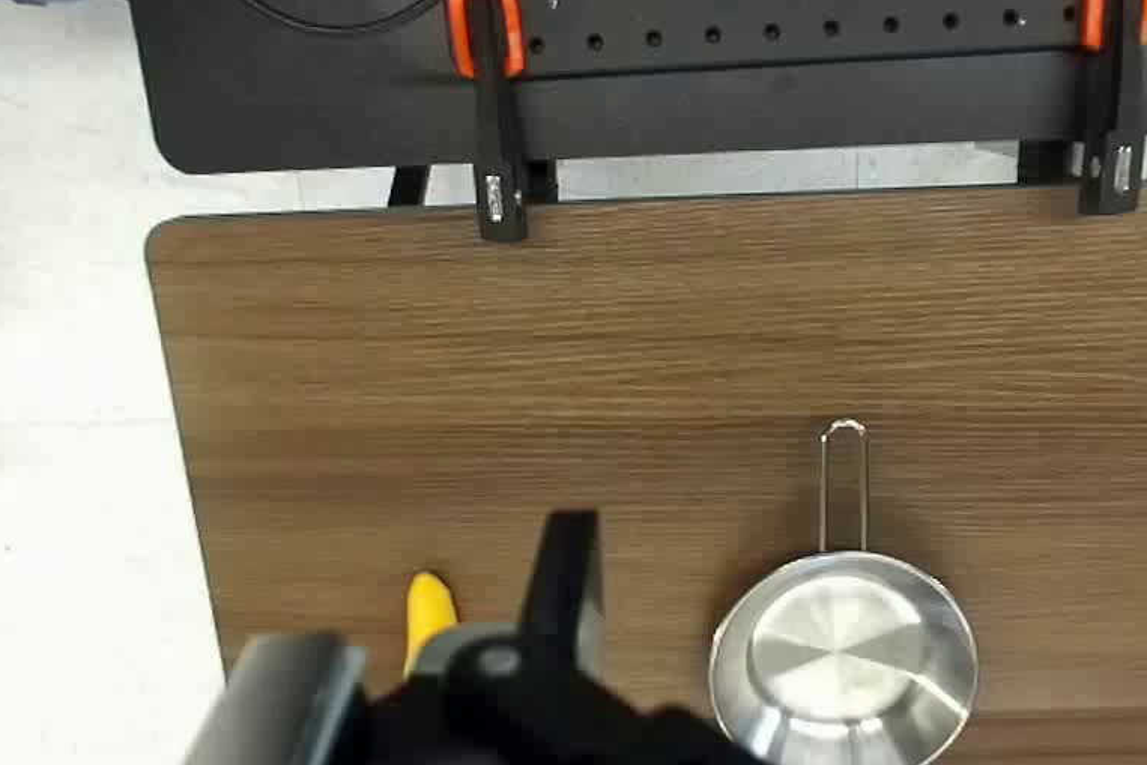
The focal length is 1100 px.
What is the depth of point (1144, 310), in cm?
52.0
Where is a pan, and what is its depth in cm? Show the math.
Pixel: (845, 657)
Endpoints: (771, 571), (980, 681)
Apparent size = sqrt((980 - 771)^2 + (681 - 571)^2) = 236 px
True size: about 12.0 cm
Distance = focal length * true size / apparent size = 1100 * 12.0 / 236 = 55.9 cm
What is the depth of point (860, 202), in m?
0.51
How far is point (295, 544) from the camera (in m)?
0.57
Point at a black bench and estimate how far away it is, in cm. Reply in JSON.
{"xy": [806, 111], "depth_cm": 49.0}
